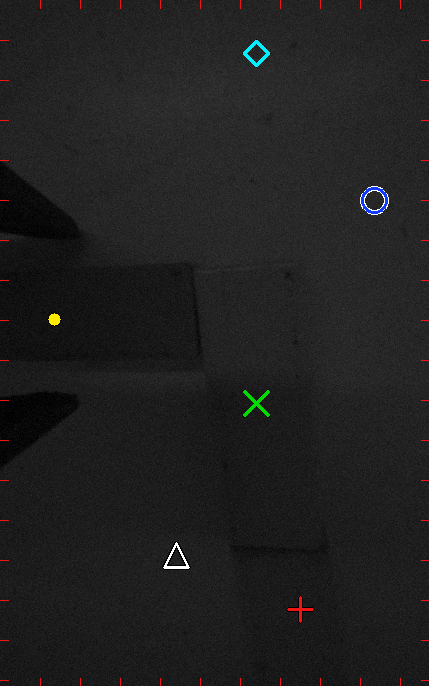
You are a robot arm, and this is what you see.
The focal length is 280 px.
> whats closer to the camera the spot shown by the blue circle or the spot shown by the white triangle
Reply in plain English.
In the depth comparison of the spot shown by the blue circle and the spot shown by the white triangle, the closer one is the spot shown by the blue circle.
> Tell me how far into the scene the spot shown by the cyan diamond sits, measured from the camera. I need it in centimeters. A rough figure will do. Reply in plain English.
The spot shown by the cyan diamond is at a depth of 7cm.
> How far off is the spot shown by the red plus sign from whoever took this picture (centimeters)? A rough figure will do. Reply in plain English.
From where the picture was taken, the spot shown by the red plus sign is about 10cm away.
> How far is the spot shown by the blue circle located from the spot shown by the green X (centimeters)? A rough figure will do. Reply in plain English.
The spot shown by the blue circle and the spot shown by the green X are 7cm apart.
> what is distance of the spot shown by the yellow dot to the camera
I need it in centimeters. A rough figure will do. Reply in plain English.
The spot shown by the yellow dot lies at roughly 9cm from the camera.
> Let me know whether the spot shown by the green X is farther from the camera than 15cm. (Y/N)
N
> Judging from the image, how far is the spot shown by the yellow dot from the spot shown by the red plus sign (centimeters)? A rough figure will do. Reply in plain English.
Measured in 3D, the distance from the spot shown by the yellow dot to the spot shown by the red plus sign is 12cm.
